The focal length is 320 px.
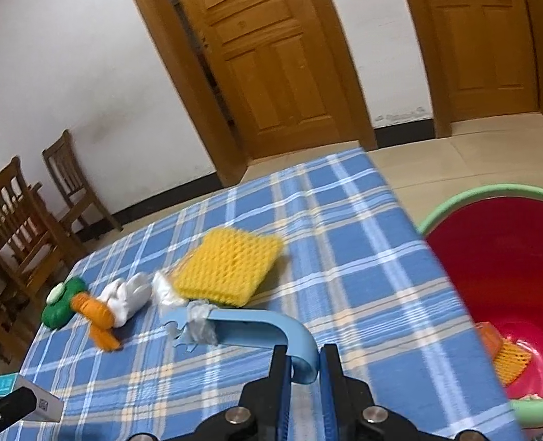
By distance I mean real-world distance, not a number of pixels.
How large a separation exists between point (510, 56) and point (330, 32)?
3.858 feet

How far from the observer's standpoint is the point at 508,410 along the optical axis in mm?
109

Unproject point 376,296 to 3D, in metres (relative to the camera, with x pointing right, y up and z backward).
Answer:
(0.075, -0.054, -0.215)

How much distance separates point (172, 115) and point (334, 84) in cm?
99.1

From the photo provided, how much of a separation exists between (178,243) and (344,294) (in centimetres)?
26.3

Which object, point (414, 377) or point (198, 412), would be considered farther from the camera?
point (198, 412)

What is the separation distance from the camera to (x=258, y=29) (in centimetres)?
171.5

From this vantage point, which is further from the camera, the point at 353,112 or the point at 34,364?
the point at 353,112

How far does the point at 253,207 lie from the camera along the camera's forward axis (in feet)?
1.34

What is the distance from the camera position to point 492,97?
158.5 centimetres

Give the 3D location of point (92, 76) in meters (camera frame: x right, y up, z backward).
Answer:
(-1.192, 1.002, -1.726)

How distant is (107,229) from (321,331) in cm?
265.4

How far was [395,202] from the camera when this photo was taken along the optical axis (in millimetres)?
300

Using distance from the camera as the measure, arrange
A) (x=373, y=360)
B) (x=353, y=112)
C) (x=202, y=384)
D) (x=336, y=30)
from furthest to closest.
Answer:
(x=353, y=112) → (x=336, y=30) → (x=202, y=384) → (x=373, y=360)

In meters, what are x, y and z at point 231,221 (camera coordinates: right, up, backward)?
(-0.051, -0.001, -0.405)

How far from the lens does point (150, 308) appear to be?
0.32 m

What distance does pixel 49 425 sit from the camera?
0.750 feet

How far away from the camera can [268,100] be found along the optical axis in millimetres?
1998

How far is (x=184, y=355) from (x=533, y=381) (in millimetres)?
451

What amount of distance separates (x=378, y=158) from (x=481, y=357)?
5.338 ft

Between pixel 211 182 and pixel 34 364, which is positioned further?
pixel 211 182

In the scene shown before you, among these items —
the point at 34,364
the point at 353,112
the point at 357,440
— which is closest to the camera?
the point at 357,440

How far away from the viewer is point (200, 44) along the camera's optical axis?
187.2 cm
